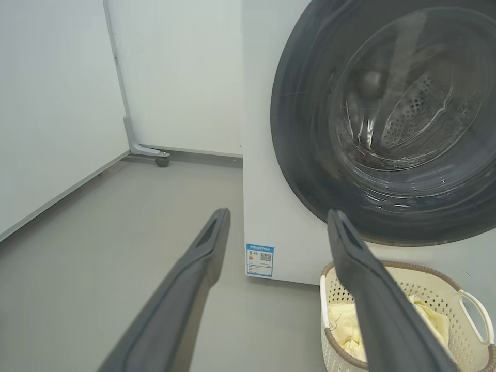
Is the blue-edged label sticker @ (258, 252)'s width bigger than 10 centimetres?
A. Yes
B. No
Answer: B.
